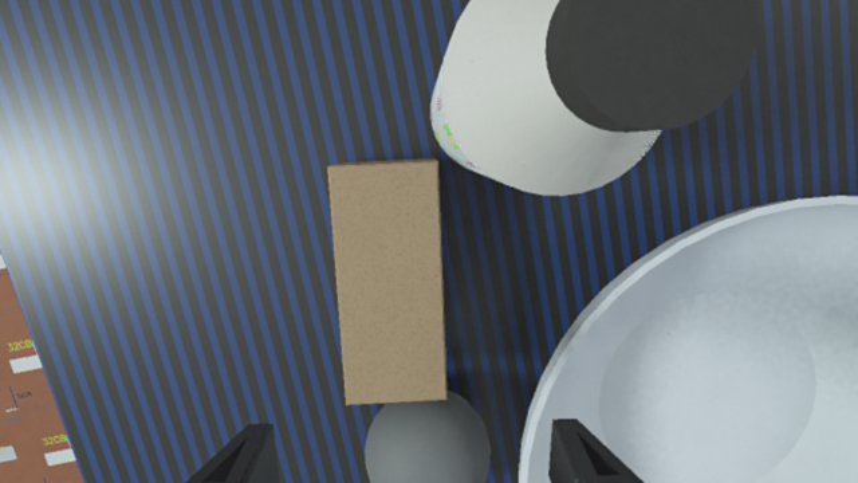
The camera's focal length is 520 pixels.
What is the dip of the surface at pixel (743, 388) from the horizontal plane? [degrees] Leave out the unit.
0

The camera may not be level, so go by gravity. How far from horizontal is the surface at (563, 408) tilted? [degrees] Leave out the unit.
45

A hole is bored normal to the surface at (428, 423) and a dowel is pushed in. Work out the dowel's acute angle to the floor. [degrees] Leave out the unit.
35

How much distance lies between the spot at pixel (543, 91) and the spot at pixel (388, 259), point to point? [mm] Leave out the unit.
131

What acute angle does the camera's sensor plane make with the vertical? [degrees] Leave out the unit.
80

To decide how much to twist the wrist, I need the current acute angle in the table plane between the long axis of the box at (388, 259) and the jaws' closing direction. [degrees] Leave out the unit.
88

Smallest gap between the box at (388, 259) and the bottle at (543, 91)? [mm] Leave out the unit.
7

